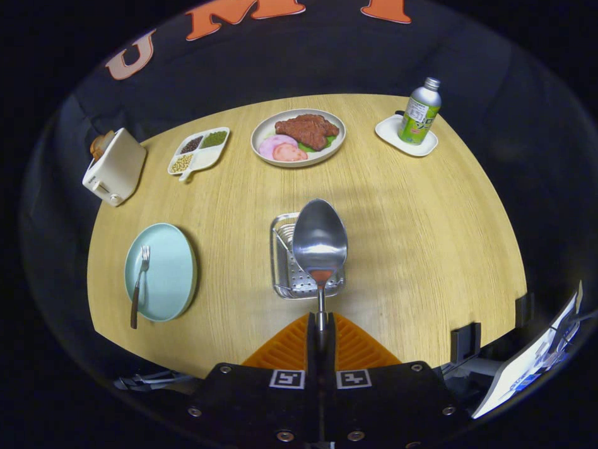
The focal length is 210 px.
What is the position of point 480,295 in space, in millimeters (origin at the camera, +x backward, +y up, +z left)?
(-224, -136, -301)

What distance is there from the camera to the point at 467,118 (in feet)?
1.57

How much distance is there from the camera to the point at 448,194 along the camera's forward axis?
31.3cm

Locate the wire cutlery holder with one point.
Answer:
(285, 274)

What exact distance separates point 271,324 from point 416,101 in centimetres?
49.6

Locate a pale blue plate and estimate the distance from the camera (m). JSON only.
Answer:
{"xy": [168, 274], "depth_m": 0.323}

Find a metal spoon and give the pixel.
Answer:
(320, 239)

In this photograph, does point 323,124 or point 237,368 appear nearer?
point 237,368

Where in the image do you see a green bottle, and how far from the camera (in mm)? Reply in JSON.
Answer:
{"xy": [421, 112], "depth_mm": 277}

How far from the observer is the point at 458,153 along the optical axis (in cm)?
35.0

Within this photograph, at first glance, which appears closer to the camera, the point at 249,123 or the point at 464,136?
the point at 249,123

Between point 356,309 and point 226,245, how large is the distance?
237mm

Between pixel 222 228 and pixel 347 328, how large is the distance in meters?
0.30

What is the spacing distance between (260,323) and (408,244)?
10.53 inches

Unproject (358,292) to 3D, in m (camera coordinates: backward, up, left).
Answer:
(-0.272, -0.112, -0.084)

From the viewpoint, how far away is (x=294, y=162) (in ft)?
1.18

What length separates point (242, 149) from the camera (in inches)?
17.37

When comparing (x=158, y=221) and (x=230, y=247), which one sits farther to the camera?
(x=158, y=221)

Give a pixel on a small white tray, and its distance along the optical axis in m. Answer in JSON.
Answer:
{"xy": [392, 132], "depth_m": 0.394}

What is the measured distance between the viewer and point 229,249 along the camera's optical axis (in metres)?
0.33

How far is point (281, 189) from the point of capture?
36.9cm

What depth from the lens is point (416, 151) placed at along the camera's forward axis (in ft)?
1.18

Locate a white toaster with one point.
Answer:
(115, 167)
